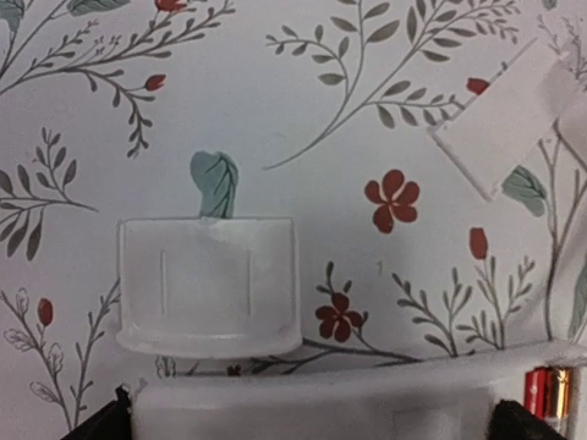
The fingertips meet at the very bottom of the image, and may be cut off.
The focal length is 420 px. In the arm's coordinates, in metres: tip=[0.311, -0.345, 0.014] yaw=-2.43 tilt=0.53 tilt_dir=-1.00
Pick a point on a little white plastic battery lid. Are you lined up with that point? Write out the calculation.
Little white plastic battery lid: pixel (209, 285)
Where the gripper would land: (312, 429)
Gap right in the image ~ -0.026 m
Gap up in the image ~ 0.036 m
Image right, in the arm's axes = (cos(yaw), sin(yaw)) = (cos(-2.43), sin(-2.43)) = (-0.757, -0.653)
Image up, in the arm's axes = (-sin(yaw), cos(yaw)) = (0.653, -0.757)
Move = gap right * image right + gap up * image up = -0.026 * (-0.757, -0.653) + 0.036 * (0.653, -0.757) = (0.043, -0.010) m
Goal = tip + move = (0.311, -0.345) + (0.043, -0.010) = (0.354, -0.355) m
Length of the move = sqrt(0.043**2 + (-0.010)**2) = 0.044 m
Lined up (within 0.02 m)? 0.044 >= 0.02, so no
